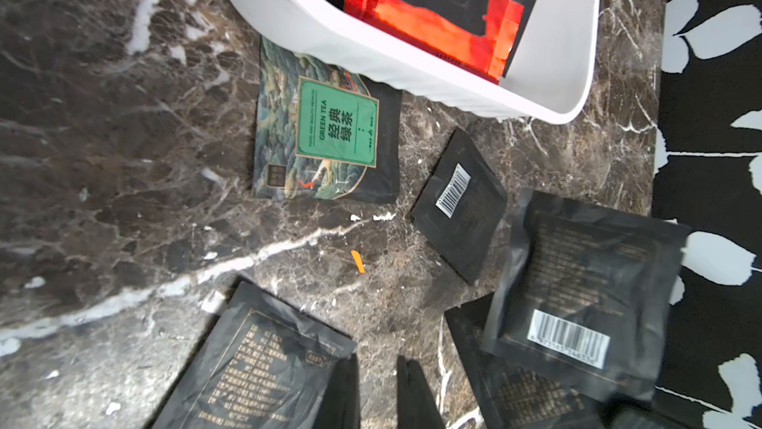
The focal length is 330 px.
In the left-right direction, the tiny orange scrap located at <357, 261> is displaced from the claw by 0.7 inches left.
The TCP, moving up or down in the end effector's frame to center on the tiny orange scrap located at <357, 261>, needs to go 1.4 inches down.
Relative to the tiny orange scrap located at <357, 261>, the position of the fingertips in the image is lower.
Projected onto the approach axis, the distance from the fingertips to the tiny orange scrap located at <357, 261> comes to 3.7 inches.
